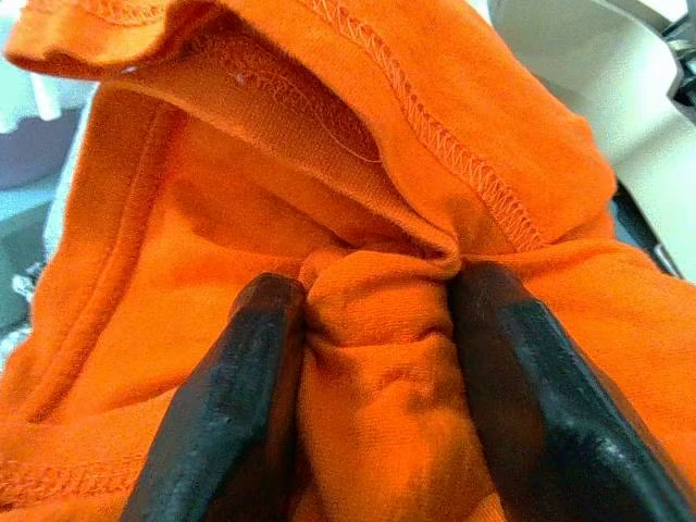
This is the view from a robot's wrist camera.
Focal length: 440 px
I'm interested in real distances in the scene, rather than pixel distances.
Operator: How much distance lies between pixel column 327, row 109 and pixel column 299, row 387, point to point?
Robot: 5.1 cm
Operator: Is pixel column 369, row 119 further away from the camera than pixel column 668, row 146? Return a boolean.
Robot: false
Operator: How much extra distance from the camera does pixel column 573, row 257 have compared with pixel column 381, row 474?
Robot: 3.2 cm
